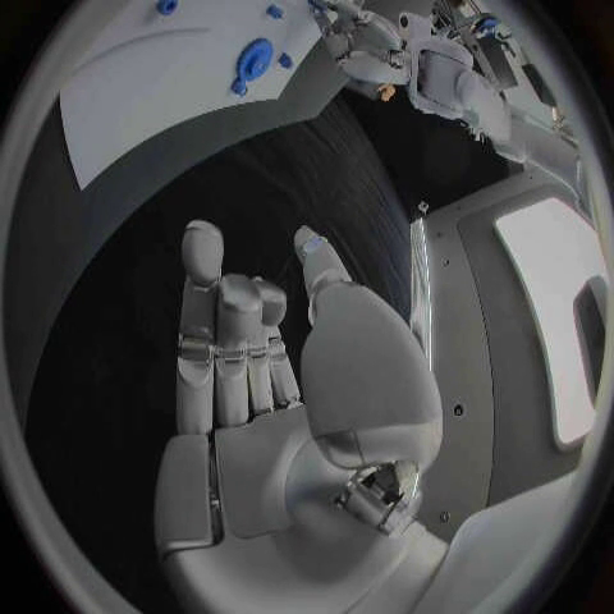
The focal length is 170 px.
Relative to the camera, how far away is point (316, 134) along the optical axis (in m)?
1.096

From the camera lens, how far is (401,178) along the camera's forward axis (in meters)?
2.201

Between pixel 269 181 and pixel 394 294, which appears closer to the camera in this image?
pixel 269 181

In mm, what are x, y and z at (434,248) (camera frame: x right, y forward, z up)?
(1802, 1895, 627)

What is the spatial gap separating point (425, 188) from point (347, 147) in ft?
5.526

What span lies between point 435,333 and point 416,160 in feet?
6.726

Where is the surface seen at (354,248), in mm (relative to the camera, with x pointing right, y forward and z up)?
(378, 1172, 329)

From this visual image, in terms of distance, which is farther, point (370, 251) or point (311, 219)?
point (370, 251)

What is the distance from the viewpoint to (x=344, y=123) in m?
1.499

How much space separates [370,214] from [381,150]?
1.487 meters

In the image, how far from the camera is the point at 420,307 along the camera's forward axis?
5.515 feet

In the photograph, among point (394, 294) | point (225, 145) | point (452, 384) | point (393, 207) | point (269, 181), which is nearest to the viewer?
point (225, 145)

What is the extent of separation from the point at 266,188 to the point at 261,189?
0.033m

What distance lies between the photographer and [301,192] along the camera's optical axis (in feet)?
2.952

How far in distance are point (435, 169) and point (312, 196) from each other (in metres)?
2.372

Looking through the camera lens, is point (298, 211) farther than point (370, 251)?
No

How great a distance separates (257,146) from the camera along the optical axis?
0.737 meters

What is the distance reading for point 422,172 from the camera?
194.0 centimetres

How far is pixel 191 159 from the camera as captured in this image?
0.237 metres

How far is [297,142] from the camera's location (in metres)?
0.940

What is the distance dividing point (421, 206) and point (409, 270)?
115.6cm

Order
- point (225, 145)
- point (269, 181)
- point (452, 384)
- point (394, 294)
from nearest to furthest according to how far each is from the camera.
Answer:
point (225, 145)
point (269, 181)
point (452, 384)
point (394, 294)

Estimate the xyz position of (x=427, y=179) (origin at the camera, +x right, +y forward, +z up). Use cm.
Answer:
(194.6, 197.3, 156.7)
